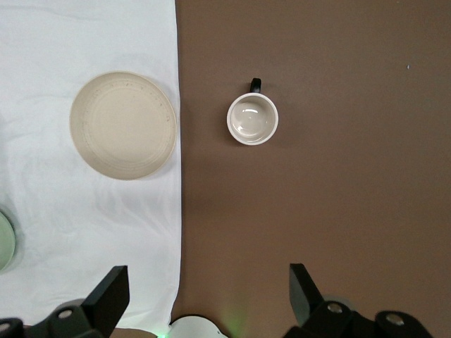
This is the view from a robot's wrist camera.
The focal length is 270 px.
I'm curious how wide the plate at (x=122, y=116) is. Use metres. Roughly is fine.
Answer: Around 0.22 m, I'd say.
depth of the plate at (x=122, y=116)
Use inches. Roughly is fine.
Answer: It's roughly 23 in from the lens.
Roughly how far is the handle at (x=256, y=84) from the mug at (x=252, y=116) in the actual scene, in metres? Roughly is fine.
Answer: Roughly 0.07 m.
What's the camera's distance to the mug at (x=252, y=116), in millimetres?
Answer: The camera is 586 mm from the mug at (x=252, y=116).
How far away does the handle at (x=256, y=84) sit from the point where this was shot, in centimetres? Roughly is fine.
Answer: Looks like 54 cm.
